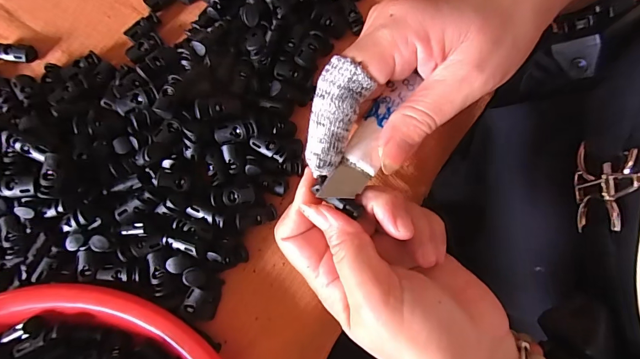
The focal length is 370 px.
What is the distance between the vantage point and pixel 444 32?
0.156m

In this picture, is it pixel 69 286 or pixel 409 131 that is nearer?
pixel 409 131

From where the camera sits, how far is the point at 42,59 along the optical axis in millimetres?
290

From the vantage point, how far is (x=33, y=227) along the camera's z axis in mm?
242

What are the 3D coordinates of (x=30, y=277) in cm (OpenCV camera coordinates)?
(-18.0, 6.2, 23.9)

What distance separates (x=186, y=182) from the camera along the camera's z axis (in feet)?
0.790

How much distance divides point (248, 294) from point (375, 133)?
14.2 cm

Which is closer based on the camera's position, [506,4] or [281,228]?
[506,4]

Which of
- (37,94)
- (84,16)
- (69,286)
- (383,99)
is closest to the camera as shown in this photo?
(383,99)

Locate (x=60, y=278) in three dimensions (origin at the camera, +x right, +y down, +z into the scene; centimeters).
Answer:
(-16.3, 6.2, 23.9)

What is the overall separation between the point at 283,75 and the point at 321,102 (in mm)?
100

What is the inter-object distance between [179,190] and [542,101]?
0.891 ft

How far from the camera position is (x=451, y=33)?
0.512 feet

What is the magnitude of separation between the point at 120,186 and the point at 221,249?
0.077 m

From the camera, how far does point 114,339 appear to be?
23.3 centimetres

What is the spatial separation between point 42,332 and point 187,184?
0.119 meters

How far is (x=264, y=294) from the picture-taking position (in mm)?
247

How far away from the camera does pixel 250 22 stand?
255mm

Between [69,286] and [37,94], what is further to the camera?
[37,94]

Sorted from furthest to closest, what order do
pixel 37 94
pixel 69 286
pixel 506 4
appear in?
pixel 37 94
pixel 69 286
pixel 506 4

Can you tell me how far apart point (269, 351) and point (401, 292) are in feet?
0.417

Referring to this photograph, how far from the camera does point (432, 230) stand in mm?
185

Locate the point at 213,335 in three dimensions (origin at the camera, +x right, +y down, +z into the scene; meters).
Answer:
(-0.070, 0.102, 0.243)
